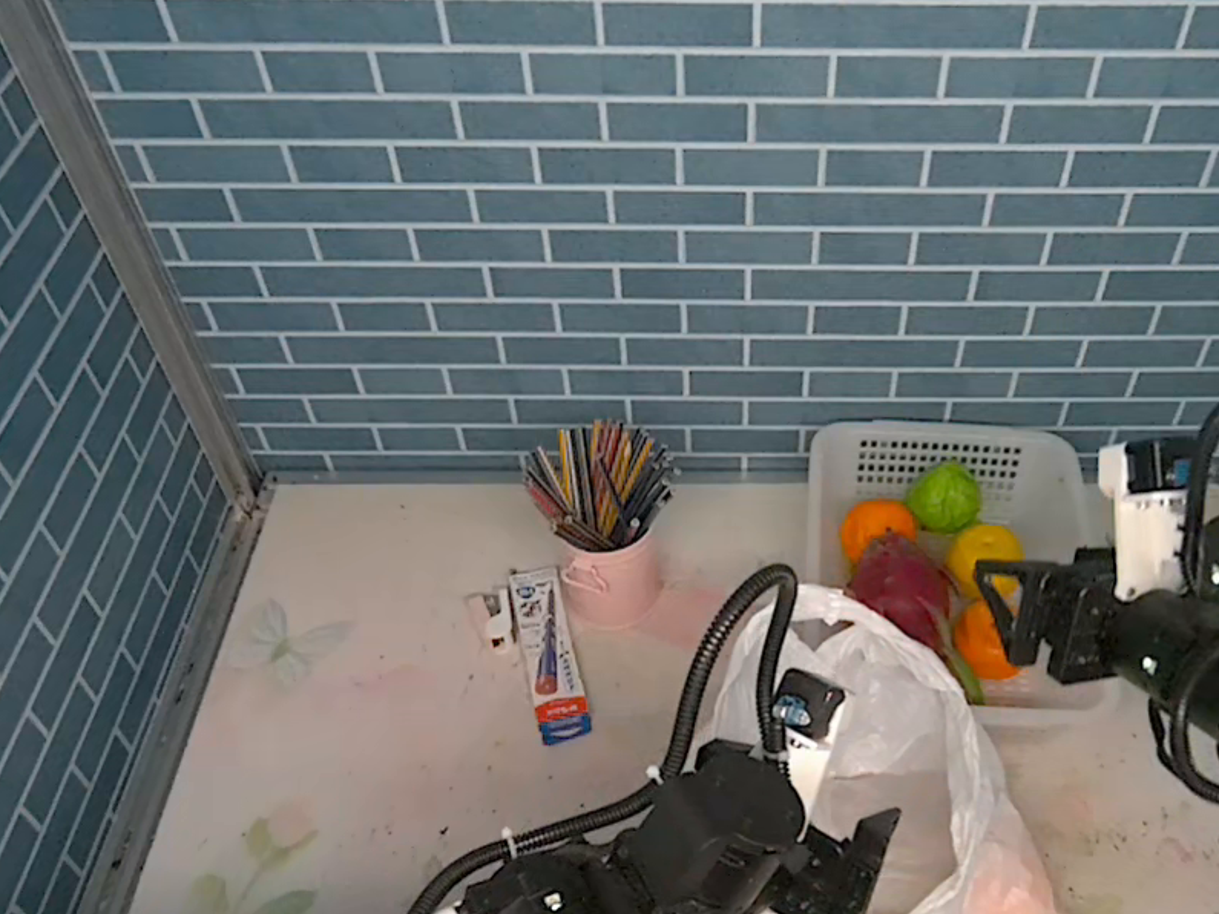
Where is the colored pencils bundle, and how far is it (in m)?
(598, 485), 1.055 m
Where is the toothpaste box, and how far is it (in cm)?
(548, 643), 107.9 cm
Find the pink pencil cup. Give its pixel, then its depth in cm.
(615, 588), 105.0 cm
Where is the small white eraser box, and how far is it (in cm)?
(492, 624), 108.4 cm
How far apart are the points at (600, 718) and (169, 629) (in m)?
0.455
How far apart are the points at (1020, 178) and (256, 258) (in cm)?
70.7
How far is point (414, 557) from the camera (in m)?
1.169
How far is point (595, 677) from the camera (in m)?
1.065
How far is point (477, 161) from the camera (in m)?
0.986
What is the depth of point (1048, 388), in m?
1.176
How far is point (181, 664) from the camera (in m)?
1.137
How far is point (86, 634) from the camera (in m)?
0.983
